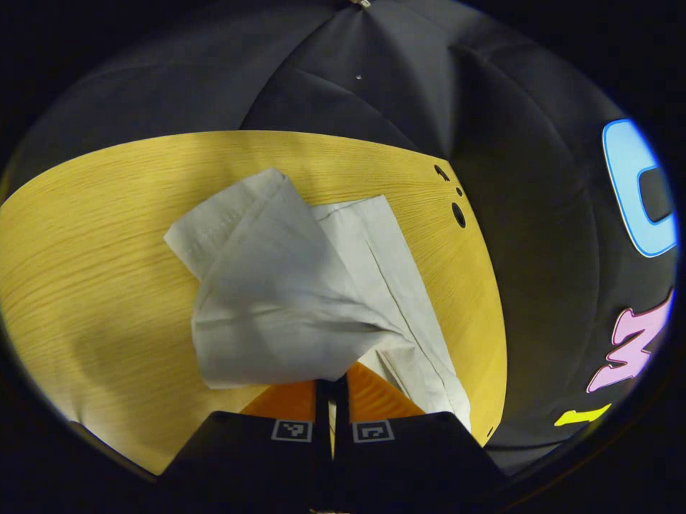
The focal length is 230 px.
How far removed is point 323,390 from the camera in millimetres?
95

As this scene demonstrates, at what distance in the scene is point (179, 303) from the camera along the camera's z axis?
101 millimetres

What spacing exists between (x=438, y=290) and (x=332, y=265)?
0.533 feet

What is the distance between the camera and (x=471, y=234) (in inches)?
15.45

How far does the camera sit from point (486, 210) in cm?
41.1

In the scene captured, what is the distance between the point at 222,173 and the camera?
0.130m

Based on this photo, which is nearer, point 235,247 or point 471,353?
point 235,247

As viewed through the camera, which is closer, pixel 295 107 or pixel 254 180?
pixel 254 180

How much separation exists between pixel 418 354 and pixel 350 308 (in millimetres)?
109

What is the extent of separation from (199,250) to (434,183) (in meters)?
0.354

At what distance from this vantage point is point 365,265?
0.188 m

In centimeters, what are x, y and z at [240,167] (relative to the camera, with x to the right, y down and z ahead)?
(-7.2, -7.3, 13.9)

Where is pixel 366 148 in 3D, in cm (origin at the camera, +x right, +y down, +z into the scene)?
(2.9, -14.7, 24.4)

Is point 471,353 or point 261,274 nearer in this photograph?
point 261,274

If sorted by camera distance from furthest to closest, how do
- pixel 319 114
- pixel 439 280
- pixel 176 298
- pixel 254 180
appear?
pixel 319 114 → pixel 439 280 → pixel 254 180 → pixel 176 298

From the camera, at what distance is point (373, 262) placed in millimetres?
196

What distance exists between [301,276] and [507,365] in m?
0.623

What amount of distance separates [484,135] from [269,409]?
21.29 inches

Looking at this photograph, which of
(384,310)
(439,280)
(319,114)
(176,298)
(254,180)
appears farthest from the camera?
(319,114)

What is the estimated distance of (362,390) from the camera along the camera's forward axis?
0.094 m

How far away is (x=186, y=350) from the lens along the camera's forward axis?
95 mm

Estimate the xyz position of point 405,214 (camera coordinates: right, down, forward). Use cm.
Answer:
(7.2, -5.6, 25.3)

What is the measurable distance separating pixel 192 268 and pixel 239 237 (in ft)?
0.114
